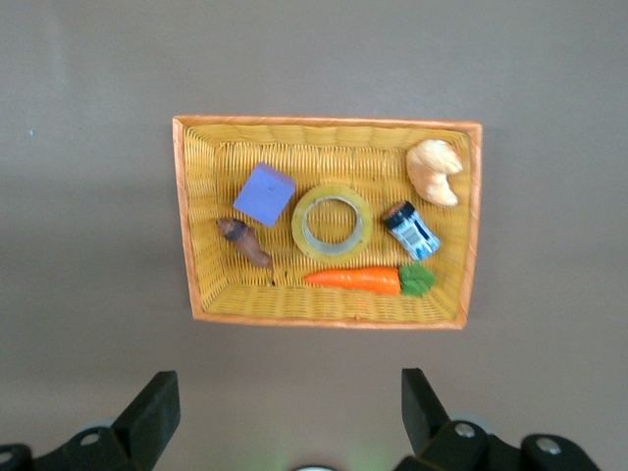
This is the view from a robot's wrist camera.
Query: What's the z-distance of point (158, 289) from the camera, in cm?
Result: approx. 60.5 cm
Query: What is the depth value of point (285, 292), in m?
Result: approx. 0.579 m
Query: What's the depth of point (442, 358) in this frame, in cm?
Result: approx. 61.6 cm
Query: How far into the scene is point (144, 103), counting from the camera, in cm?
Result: approx. 54.2 cm
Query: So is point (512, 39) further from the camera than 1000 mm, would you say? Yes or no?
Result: no
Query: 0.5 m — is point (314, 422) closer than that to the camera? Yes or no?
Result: no
